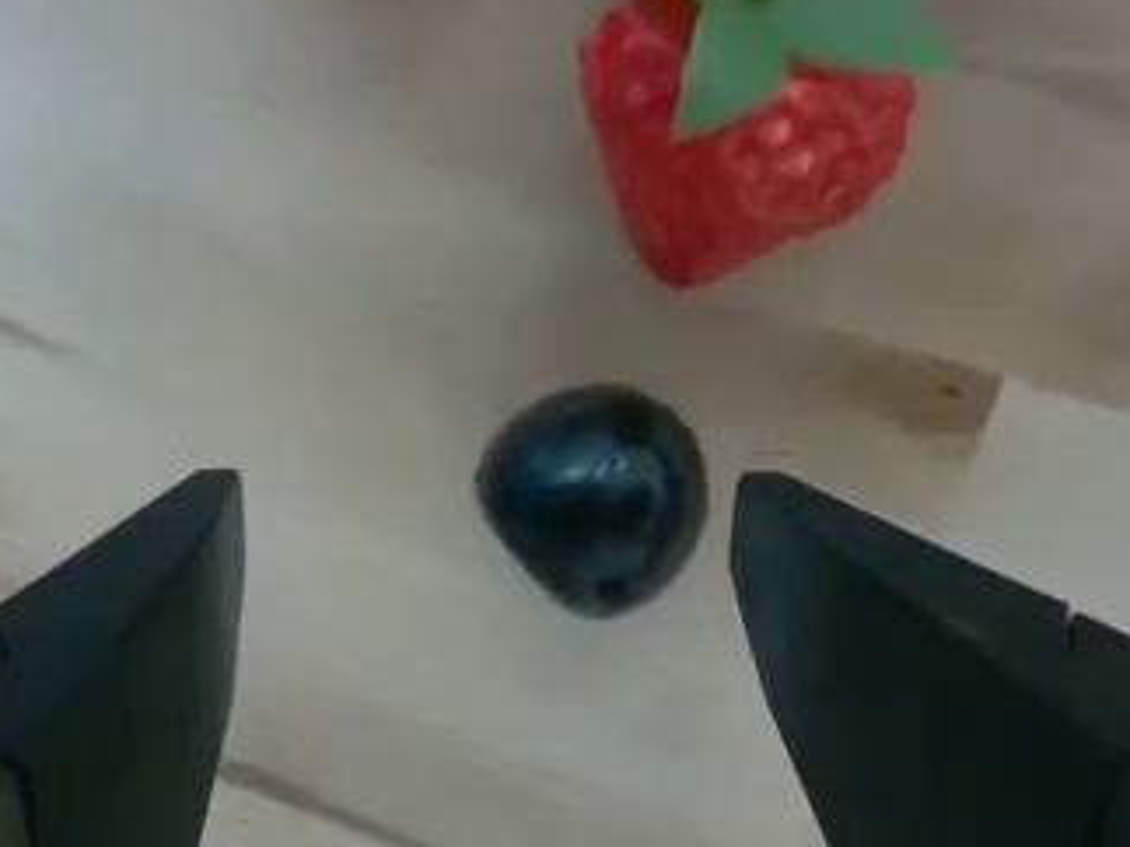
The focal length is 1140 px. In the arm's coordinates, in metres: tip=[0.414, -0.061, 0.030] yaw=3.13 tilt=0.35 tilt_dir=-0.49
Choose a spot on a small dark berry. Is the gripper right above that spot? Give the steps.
Small dark berry: at (592, 495)
Going straight down, the gripper lands at: (559, 470)
Error right in the picture ≈ 0.004 m
Error up in the picture ≈ -0.002 m
Picture right, in the arm's axes = (cos(yaw), sin(yaw)) = (cos(3.13), sin(3.13)) = (-1.000, 0.012)
Picture up, in the arm's axes = (-sin(yaw), cos(yaw)) = (-0.012, -1.000)
Move = error right * picture right + error up * picture up = 0.004 * (-1.000, 0.012) + (-0.002) * (-0.012, -1.000) = (-0.004, 0.002) m
Goal = tip + move = (0.414, -0.061) + (-0.004, 0.002) = (0.410, -0.059) m
Length of the move = sqrt((-0.004)^2 + 0.002^2) = 0.004 m
Lined up (within 0.02 m)? 0.004 < 0.02, so yes
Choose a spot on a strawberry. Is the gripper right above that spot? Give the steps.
Strawberry: at (757, 106)
Going straight down, the gripper lands at: (559, 470)
Error right in the picture ≈ 0.019 m
Error up in the picture ≈ 0.040 m
Picture right, in the arm's axes = (cos(yaw), sin(yaw)) = (cos(3.13), sin(3.13)) = (-1.000, 0.012)
Picture up, in the arm's axes = (-sin(yaw), cos(yaw)) = (-0.012, -1.000)
Move = error right * picture right + error up * picture up = 0.019 * (-1.000, 0.012) + 0.040 * (-0.012, -1.000) = (-0.019, -0.040) m
Goal = tip + move = (0.414, -0.061) + (-0.019, -0.040) = (0.395, -0.101) m
Length of the move = sqrt((-0.019)^2 + (-0.040)^2) = 0.044 m
Lined up (within 0.02 m)? 0.044 >= 0.02, so no
